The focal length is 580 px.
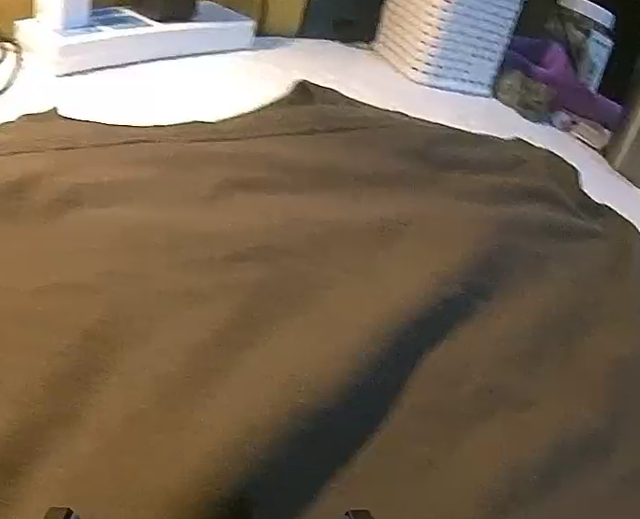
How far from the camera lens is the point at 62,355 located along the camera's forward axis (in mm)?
172

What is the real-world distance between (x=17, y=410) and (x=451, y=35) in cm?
47.1

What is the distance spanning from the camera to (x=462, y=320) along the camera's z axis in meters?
0.248

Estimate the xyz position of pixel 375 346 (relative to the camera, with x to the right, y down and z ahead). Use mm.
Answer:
(21, 32, 211)

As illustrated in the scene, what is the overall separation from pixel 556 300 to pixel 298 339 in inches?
6.22

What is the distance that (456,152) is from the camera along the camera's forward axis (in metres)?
0.382

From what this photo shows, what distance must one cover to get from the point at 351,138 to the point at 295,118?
0.119 feet

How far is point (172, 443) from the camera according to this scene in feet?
0.502

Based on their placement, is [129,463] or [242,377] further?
[242,377]

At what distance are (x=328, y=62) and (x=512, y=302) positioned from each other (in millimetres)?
308

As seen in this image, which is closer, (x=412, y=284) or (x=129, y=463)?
(x=129, y=463)

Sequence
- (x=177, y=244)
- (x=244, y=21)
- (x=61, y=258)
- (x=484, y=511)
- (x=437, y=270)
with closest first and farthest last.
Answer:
(x=484, y=511) → (x=61, y=258) → (x=177, y=244) → (x=437, y=270) → (x=244, y=21)

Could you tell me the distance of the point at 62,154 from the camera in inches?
10.21

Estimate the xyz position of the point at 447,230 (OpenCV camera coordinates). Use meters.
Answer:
(0.068, -0.017, 0.302)

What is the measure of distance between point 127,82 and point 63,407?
0.919 ft

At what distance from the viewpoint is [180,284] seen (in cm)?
21.5

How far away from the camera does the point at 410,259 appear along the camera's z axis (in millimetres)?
271

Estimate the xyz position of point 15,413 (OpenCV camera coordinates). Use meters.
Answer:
(-0.089, 0.044, 0.148)

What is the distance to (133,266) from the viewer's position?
218 millimetres

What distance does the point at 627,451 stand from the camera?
223 millimetres

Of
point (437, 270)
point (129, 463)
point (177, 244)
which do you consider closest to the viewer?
point (129, 463)

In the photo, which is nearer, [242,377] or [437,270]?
[242,377]

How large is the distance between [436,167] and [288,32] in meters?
0.250
